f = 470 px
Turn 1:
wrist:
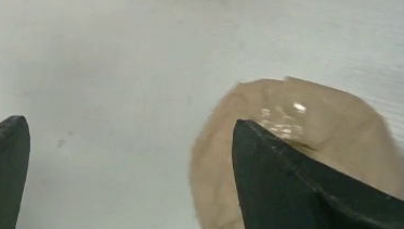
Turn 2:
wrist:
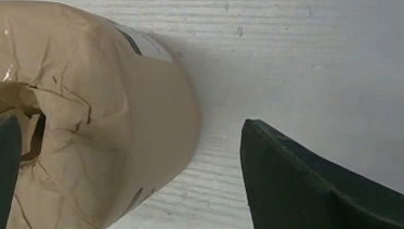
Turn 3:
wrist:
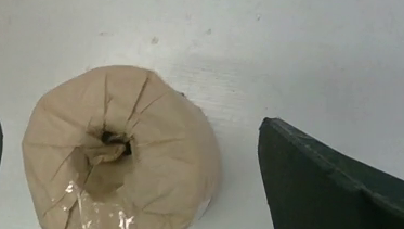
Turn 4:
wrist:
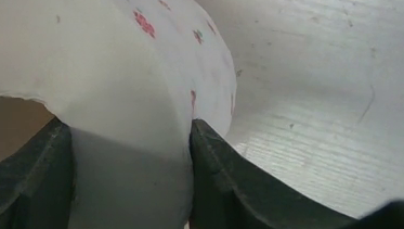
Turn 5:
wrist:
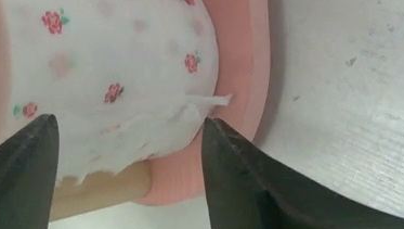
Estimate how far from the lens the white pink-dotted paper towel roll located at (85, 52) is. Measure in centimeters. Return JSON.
{"result_cm": 17.4}
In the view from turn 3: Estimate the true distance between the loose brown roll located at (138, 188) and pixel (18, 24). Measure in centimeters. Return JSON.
{"result_cm": 21.7}
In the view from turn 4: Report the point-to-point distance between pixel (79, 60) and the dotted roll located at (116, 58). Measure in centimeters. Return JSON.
{"result_cm": 1.0}
